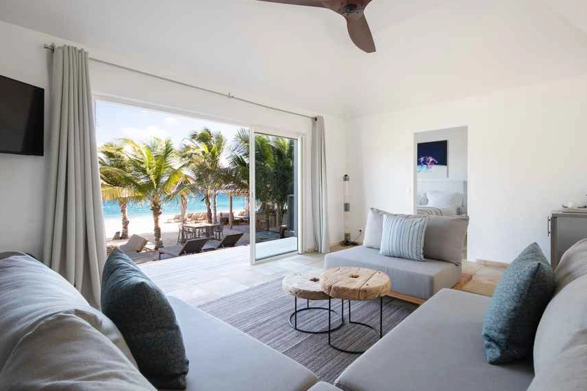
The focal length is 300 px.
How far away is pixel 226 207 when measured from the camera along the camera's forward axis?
15.7 metres

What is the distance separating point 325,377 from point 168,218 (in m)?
11.4

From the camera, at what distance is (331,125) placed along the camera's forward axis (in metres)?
5.91

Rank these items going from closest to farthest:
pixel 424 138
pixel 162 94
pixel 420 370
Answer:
pixel 420 370 → pixel 162 94 → pixel 424 138

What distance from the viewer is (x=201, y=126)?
27.6 ft

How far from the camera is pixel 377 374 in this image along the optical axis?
1.20m

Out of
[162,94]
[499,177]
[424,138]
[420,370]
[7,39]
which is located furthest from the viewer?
[424,138]

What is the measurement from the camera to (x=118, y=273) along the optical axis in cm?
122

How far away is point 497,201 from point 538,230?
23.8 inches

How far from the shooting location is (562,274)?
51.6 inches

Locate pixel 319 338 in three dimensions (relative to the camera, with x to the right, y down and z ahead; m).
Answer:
(0.21, 1.12, 2.34)

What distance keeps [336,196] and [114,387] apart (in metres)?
5.63

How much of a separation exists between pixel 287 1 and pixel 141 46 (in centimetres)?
180

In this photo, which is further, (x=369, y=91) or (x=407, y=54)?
(x=369, y=91)

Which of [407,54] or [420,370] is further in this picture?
[407,54]

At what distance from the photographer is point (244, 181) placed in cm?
762

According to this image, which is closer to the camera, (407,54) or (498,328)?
(498,328)

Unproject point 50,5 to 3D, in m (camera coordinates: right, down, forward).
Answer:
(-2.03, -1.59, 2.61)

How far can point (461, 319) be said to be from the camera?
1641mm

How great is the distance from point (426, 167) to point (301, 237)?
3.74 meters

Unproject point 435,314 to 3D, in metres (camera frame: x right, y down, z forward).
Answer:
(0.83, 0.69, 1.72)

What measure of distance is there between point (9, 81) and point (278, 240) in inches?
148

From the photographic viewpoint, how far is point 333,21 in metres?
3.69
